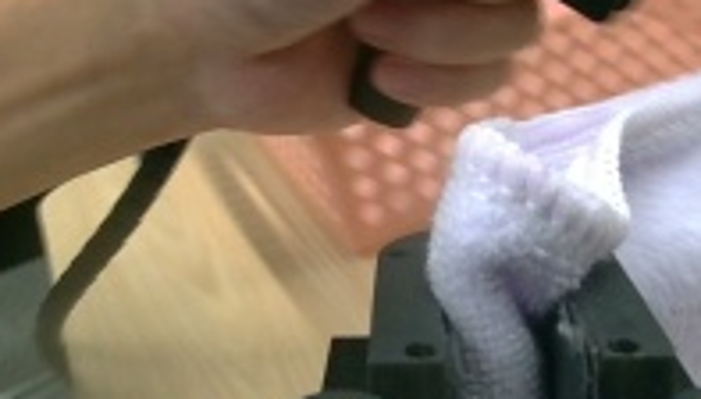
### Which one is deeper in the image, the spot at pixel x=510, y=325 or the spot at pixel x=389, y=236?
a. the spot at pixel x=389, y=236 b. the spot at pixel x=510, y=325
a. the spot at pixel x=389, y=236

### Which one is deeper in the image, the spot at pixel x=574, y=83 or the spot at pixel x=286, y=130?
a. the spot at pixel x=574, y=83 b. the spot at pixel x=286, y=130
a. the spot at pixel x=574, y=83

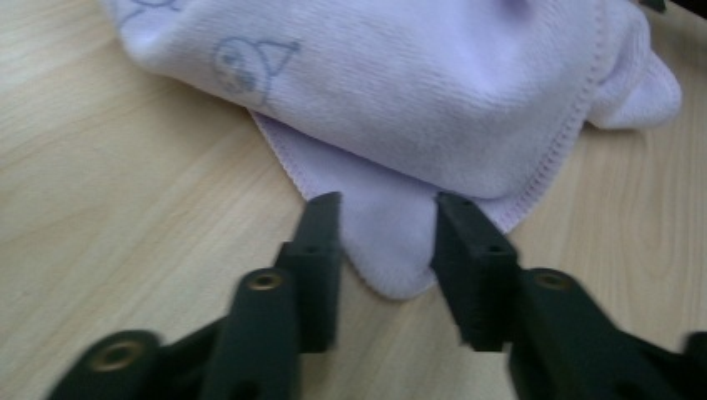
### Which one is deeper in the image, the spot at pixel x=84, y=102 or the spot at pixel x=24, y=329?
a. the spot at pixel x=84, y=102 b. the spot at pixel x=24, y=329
a. the spot at pixel x=84, y=102

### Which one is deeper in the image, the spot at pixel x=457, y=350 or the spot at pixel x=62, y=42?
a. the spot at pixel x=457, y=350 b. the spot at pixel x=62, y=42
b. the spot at pixel x=62, y=42

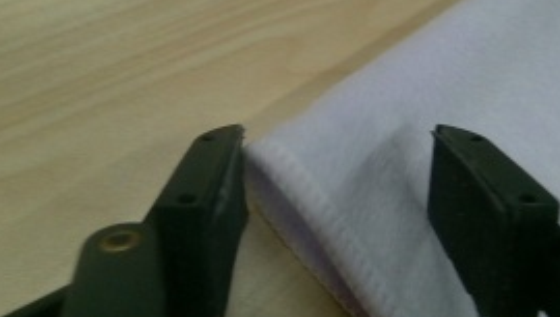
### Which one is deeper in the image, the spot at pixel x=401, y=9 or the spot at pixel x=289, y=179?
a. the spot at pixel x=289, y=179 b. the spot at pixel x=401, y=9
b. the spot at pixel x=401, y=9

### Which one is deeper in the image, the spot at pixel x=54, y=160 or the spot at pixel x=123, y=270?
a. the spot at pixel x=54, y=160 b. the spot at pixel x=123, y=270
a. the spot at pixel x=54, y=160

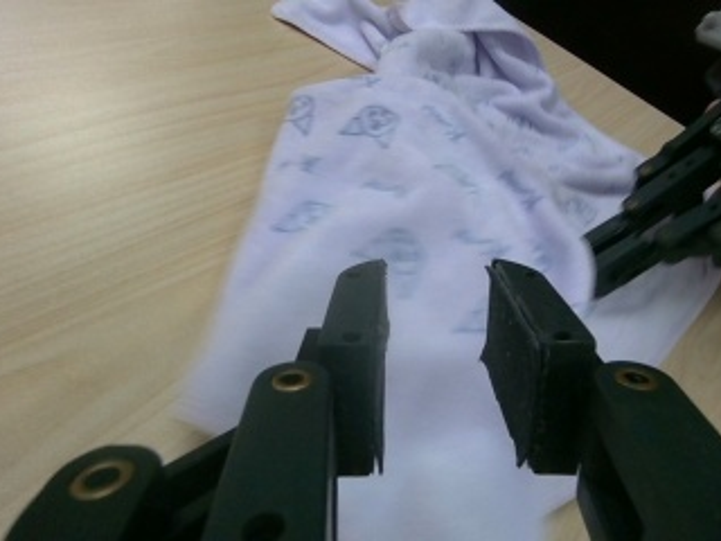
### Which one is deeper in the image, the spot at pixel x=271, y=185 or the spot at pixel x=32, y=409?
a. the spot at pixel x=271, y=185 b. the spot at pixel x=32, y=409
a. the spot at pixel x=271, y=185

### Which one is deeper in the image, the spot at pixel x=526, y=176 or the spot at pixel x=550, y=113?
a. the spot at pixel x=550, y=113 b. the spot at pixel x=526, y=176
a. the spot at pixel x=550, y=113

